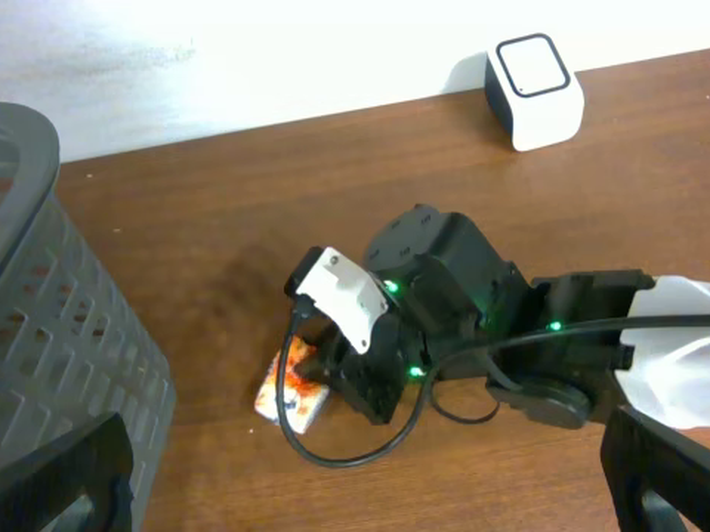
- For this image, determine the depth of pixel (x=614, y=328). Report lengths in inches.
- 9.0in.
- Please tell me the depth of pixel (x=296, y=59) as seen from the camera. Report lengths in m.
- 0.618m.
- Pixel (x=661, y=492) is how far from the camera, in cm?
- 7.6cm.
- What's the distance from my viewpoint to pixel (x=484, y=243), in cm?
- 27.1cm.
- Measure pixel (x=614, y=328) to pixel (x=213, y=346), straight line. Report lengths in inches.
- 15.0in.
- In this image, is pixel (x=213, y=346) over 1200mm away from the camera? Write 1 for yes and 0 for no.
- 0
